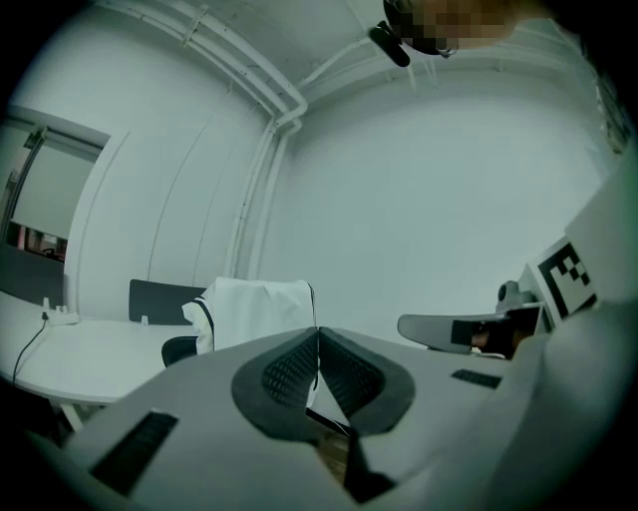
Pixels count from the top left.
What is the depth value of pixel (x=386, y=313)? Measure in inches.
Roughly 32.0 inches.
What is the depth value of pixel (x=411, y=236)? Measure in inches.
Roughly 32.3 inches.
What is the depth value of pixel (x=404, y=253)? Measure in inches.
Roughly 32.6 inches.
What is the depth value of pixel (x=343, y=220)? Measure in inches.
Roughly 43.3 inches.
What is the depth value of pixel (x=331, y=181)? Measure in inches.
Roughly 48.7 inches.
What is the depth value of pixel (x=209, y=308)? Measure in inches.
Roughly 10.8 inches.
